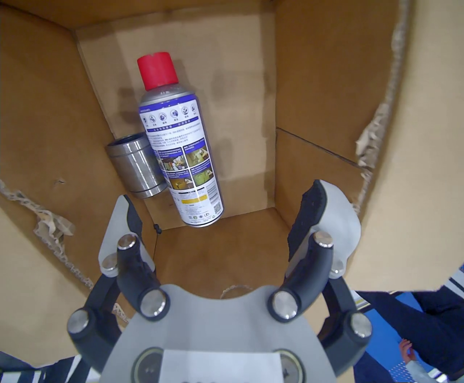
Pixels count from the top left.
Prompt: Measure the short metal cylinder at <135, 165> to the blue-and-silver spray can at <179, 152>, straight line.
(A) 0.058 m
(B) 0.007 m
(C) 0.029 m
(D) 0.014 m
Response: (A) 0.058 m

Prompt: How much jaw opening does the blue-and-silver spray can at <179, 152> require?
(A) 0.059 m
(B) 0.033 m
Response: (A) 0.059 m

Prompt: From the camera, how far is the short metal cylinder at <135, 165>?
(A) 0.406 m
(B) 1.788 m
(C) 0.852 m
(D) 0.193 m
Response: (D) 0.193 m

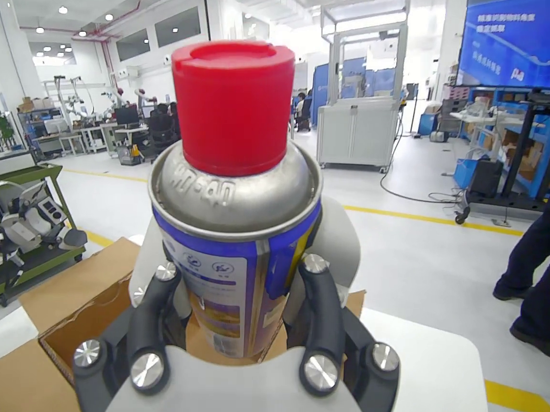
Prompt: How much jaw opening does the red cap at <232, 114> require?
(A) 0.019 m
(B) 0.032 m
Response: (B) 0.032 m

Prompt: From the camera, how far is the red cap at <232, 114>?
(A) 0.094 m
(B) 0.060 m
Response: (B) 0.060 m

